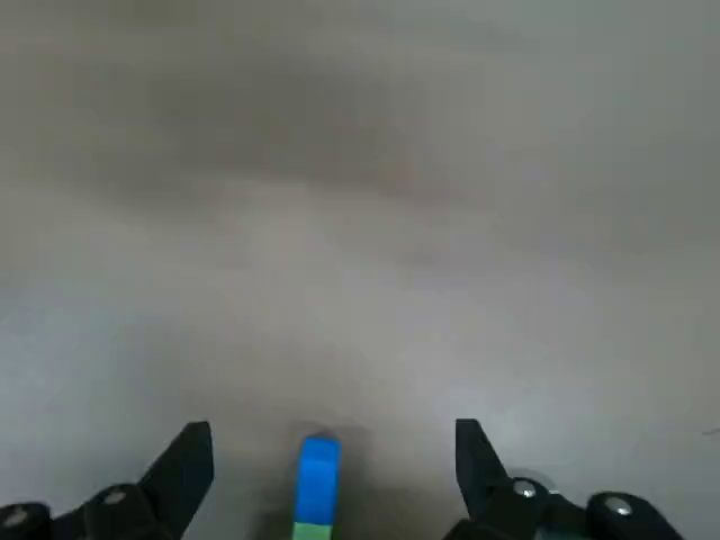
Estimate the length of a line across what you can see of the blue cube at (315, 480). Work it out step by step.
Actual span ≈ 1.9 cm
Edges: (298, 479), (337, 483)
Span in the image = √((337 − 298)² + (483 − 479)²) = 39 px
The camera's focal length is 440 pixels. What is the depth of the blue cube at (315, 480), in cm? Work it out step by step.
Distance from the camera = focal length × actual span ÷ span in the image = 440 × 1.9 ÷ 39 = 21.4 cm
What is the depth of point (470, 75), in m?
0.200
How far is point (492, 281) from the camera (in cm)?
22.1
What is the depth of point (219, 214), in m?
0.213
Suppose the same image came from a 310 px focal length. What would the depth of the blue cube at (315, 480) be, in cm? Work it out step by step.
Distance from the camera = focal length × actual span ÷ span in the image = 310 × 1.9 ÷ 39 = 15.1 cm
